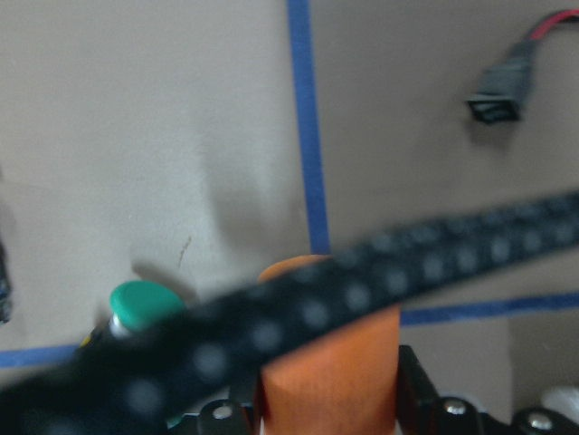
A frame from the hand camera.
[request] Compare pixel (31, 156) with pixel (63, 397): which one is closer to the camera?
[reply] Pixel (63, 397) is closest.
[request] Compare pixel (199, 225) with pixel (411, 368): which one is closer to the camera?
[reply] Pixel (411, 368) is closest.
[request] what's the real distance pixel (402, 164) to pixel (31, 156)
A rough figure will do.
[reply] About 18 cm, straight-line.
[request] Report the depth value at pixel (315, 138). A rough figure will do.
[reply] Close to 20 cm.
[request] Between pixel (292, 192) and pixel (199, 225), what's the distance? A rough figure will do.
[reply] It's about 5 cm.
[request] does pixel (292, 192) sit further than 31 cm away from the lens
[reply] nope
